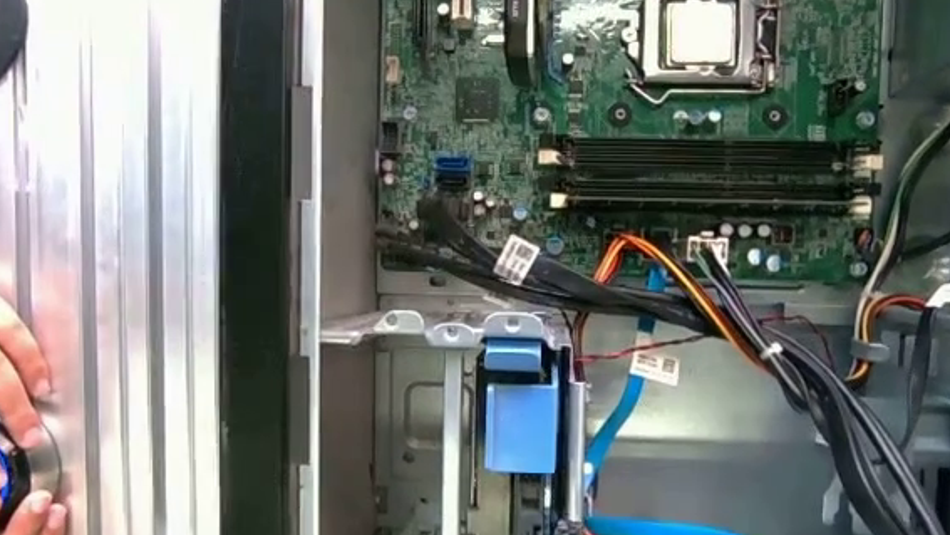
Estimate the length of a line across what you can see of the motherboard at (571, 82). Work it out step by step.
Physical size ≈ 24.2 cm
Edge pixels: (382, 77), (878, 91)
Size in the image = √((878 - 382)² + (91 - 77)²) = 496 px
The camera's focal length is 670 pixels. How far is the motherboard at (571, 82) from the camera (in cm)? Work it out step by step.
Depth = focal length · physical size / size in the image = 670 · 24.2 / 496 = 32.7 cm
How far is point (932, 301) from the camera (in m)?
0.264
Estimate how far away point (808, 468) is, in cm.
34.9
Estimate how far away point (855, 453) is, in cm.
23.7
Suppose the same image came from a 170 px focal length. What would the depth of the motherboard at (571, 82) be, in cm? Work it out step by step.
Depth = focal length · physical size / size in the image = 170 · 24.2 / 496 = 8.3 cm
